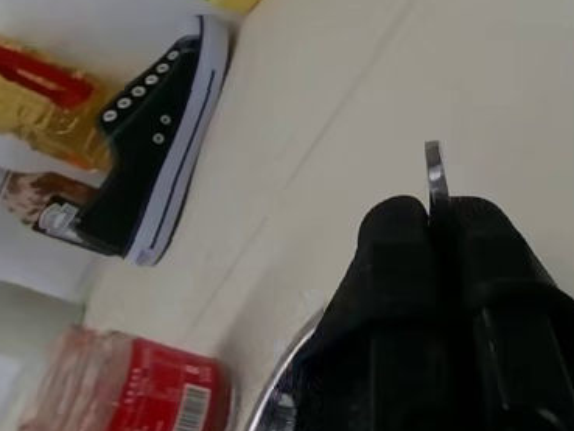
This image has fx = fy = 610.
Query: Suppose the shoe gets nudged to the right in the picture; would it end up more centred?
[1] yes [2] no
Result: 1
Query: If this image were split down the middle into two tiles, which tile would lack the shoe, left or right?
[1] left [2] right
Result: 2
